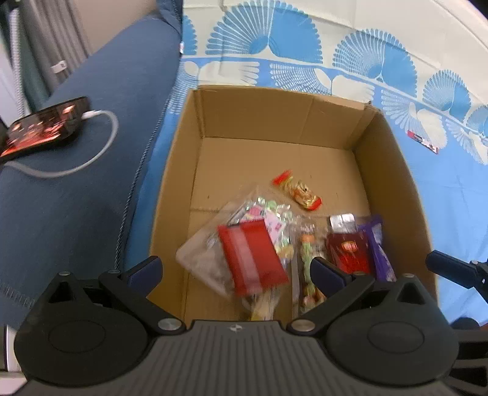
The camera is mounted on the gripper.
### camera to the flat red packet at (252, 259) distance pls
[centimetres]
22.7 cm.

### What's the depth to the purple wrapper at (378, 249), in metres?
0.244 m.

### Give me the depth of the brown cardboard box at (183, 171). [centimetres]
26.4 cm.

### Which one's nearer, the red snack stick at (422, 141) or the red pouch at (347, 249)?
The red pouch.

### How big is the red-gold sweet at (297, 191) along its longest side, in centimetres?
7.6 cm.

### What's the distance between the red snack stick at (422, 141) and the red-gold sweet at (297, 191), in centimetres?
41.3 cm.

